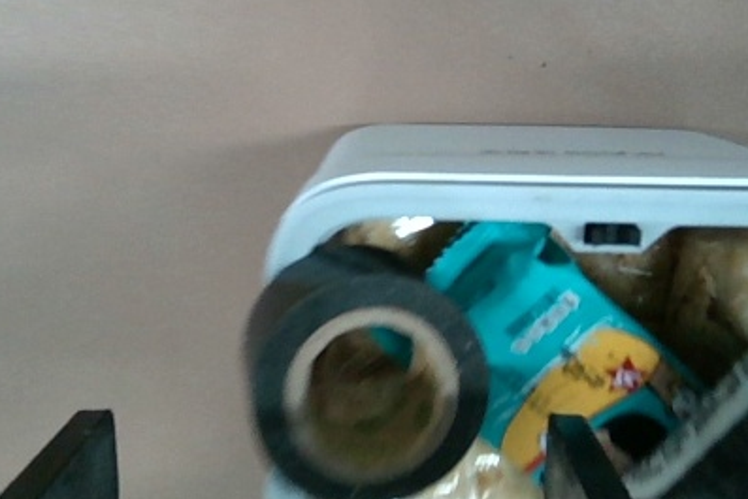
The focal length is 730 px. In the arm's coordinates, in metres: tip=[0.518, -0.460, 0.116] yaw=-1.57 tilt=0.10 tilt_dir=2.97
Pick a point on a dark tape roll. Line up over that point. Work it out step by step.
Dark tape roll: at (368, 435)
Spot straight below the gripper: (331, 461)
Gap right in the image: about 0.008 m
Gap up in the image: about 0.011 m
Image right, in the arm's axes = (cos(yaw), sin(yaw)) = (cos(-1.57), sin(-1.57)) = (0.001, -1.000)
Image up, in the arm's axes = (-sin(yaw), cos(yaw)) = (1.000, 0.001)
Move = gap right * image right + gap up * image up = 0.008 * (0.001, -1.000) + 0.011 * (1.000, 0.001) = (0.011, -0.008) m
Goal = tip + move = (0.518, -0.460) + (0.011, -0.008) = (0.529, -0.468) m
Length of the move = sqrt(0.011^2 + (-0.008)^2) = 0.014 m
Lined up before moving (within 0.02 m)? 0.014 < 0.02, so yes
